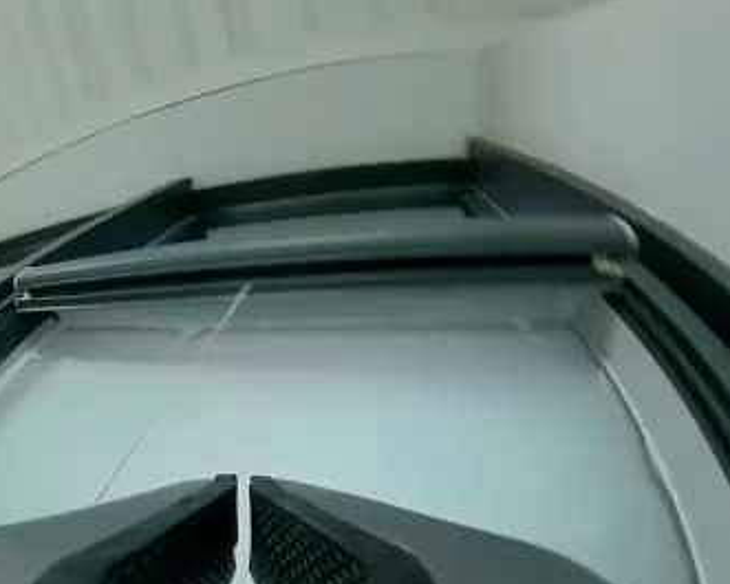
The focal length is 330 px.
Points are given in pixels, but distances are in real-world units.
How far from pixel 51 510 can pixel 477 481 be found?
33.5 centimetres

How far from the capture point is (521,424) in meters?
0.268

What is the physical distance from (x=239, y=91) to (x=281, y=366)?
0.960 metres

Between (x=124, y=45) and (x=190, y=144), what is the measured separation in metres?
0.550

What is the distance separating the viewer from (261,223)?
107.0 cm

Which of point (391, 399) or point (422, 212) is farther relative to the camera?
point (422, 212)

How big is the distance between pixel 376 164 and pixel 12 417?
1.054 metres

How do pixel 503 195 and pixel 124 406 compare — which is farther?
pixel 503 195

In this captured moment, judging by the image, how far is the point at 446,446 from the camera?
25.1cm

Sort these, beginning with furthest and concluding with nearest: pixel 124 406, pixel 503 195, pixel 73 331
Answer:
pixel 503 195 > pixel 73 331 > pixel 124 406

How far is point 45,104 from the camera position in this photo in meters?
0.938

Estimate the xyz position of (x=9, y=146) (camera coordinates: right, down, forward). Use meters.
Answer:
(-1.699, -0.820, 0.986)

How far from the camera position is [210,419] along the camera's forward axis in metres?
0.264

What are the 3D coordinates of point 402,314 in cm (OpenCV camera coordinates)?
(4.0, 2.3, 37.1)

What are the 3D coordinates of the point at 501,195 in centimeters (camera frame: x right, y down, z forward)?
(31.6, -21.6, 78.1)

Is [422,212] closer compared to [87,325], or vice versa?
[87,325]

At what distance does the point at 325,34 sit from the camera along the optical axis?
97.8 centimetres

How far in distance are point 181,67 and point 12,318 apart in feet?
3.581

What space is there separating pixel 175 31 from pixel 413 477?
1.442 m

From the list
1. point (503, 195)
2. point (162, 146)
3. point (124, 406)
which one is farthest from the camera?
point (162, 146)

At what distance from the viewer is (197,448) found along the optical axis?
0.770 feet

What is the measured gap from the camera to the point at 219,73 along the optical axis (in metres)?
0.973

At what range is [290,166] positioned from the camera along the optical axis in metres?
1.029
